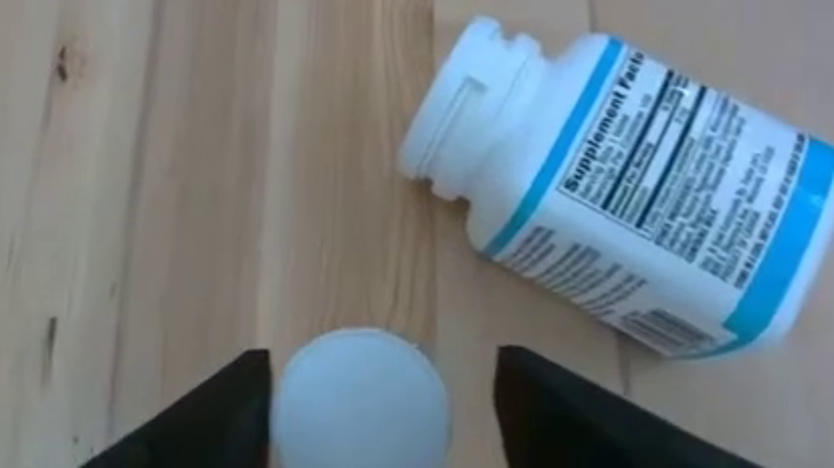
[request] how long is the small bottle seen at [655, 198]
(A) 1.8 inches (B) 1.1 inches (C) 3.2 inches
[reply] (C)
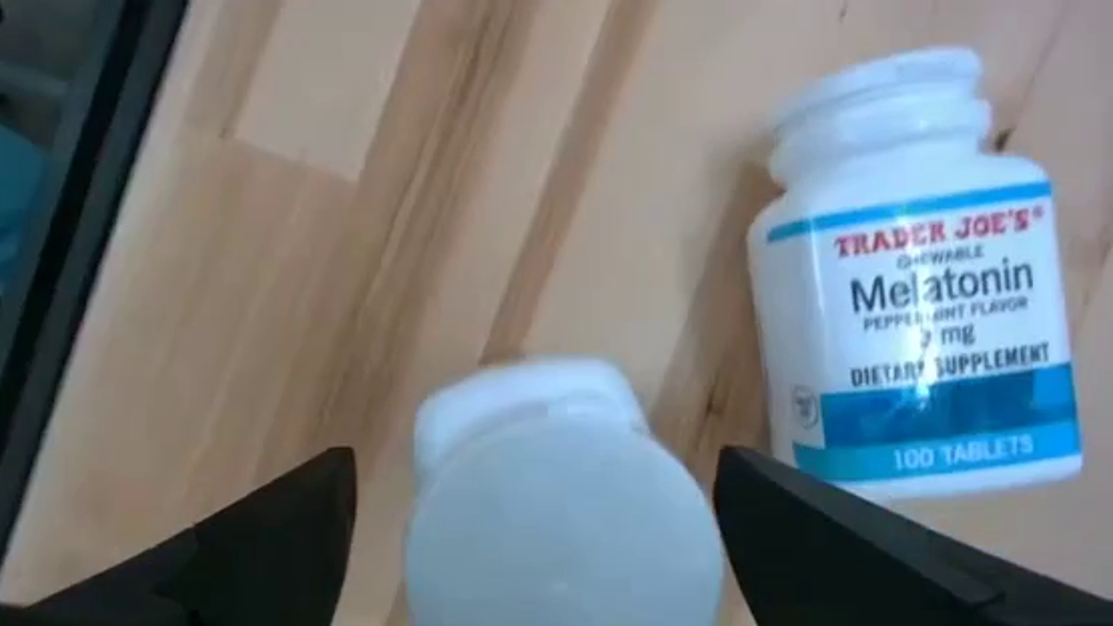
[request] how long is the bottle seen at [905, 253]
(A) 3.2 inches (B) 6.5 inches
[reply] (A)
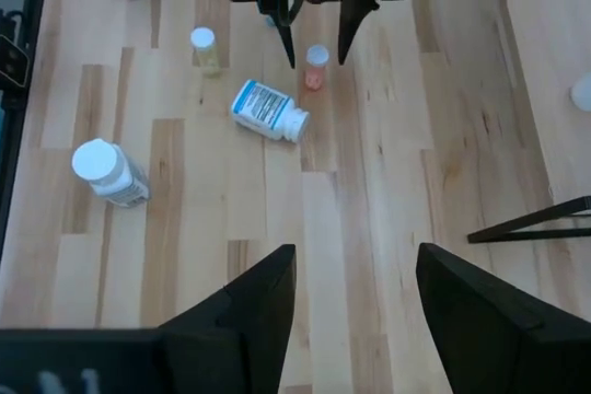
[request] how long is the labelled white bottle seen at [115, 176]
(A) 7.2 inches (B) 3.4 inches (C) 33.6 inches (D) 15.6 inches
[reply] (B)
